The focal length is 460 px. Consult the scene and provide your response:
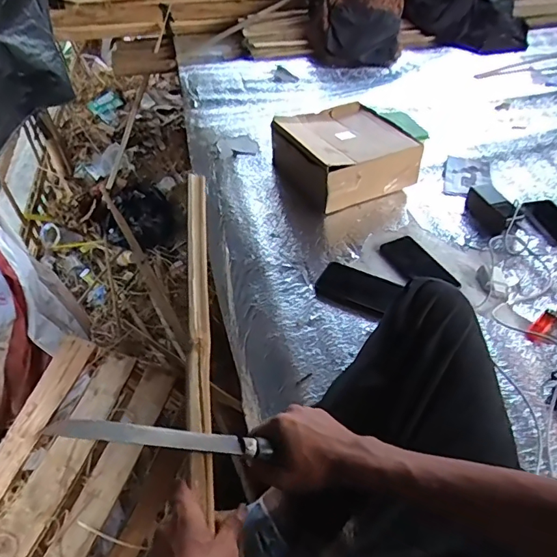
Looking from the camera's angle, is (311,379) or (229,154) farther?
(229,154)

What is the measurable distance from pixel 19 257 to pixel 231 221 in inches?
21.04

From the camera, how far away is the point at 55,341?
1.154m

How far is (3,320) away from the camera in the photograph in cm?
106.1

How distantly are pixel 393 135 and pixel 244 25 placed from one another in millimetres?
915

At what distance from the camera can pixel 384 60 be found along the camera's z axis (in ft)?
4.982

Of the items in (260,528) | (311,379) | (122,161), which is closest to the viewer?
(260,528)

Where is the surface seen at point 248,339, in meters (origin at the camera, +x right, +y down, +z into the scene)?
(-0.050, 0.101, 0.771)

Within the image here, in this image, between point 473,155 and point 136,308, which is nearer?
point 473,155

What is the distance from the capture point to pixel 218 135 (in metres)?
1.229

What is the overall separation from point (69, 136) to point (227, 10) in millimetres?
968

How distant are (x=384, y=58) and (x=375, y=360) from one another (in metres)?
1.255

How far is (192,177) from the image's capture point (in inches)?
26.36

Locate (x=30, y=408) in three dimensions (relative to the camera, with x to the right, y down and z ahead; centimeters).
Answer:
(-51.2, 26.8, 95.8)

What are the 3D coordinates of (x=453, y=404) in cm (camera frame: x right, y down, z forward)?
(21.9, 15.8, 58.0)

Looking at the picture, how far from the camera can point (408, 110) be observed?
52.04 inches

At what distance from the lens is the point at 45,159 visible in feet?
6.277

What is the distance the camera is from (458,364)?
1.915 ft

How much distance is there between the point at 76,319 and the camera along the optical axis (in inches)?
47.68

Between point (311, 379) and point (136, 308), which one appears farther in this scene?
point (136, 308)

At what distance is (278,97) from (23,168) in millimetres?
1415

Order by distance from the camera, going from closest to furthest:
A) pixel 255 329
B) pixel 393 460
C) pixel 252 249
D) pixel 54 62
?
1. pixel 393 460
2. pixel 255 329
3. pixel 252 249
4. pixel 54 62

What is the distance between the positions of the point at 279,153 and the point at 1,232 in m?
0.670
